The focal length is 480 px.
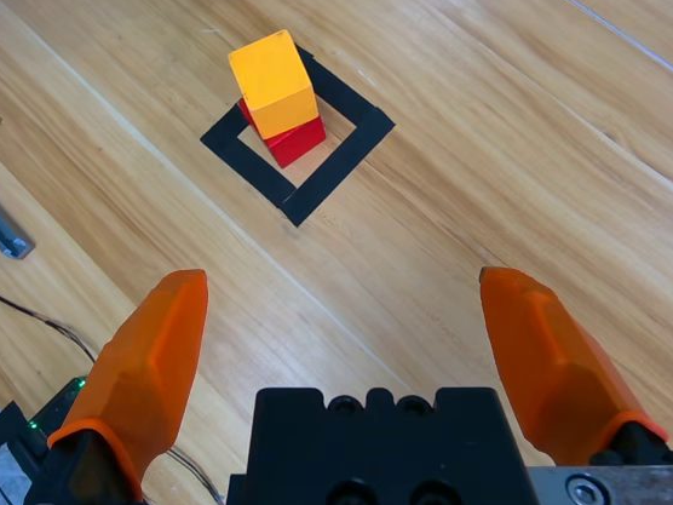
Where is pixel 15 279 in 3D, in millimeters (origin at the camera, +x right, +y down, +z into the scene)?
(-240, 20, 345)

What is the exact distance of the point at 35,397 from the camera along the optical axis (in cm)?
32.8

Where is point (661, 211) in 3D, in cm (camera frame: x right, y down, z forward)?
(21.6, -2.7, 31.7)

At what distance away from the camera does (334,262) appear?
0.329 m

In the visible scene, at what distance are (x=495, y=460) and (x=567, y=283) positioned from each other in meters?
0.275

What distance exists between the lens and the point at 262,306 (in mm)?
328

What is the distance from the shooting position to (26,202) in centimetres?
35.6

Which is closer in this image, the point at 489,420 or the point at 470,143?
the point at 489,420

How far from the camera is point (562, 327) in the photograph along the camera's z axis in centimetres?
11.0

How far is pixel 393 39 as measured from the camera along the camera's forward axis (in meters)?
0.355

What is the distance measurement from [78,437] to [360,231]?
0.853 feet

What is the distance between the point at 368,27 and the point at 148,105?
0.179 metres

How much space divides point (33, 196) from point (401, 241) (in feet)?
0.921

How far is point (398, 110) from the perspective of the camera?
1.131ft

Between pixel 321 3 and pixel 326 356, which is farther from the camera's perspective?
pixel 321 3

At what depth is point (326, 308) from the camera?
324 mm

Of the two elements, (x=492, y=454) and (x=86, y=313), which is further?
(x=86, y=313)
